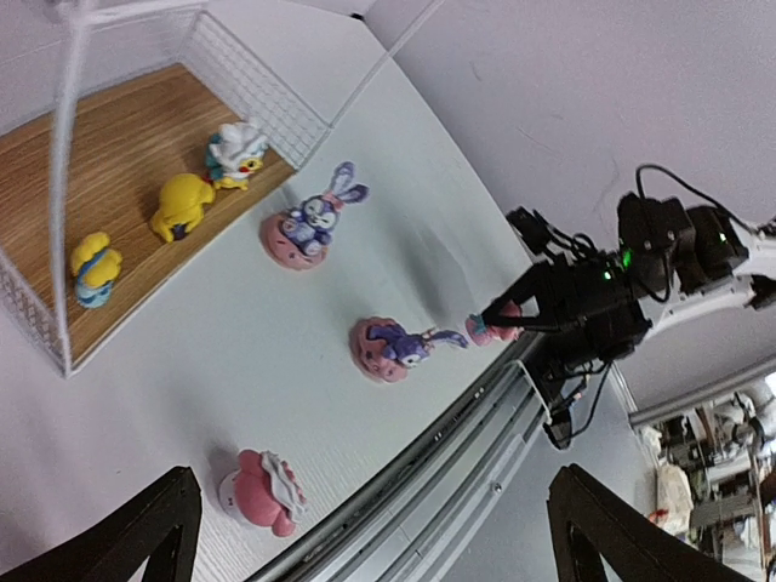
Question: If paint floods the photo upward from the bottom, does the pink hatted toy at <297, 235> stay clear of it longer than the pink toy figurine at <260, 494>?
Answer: yes

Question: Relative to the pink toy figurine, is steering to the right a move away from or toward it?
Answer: away from

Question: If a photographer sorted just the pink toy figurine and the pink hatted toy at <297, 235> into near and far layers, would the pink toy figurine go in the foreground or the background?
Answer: the foreground

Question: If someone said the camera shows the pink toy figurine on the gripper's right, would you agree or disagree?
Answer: disagree

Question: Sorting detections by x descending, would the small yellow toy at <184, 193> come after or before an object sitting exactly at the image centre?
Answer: after

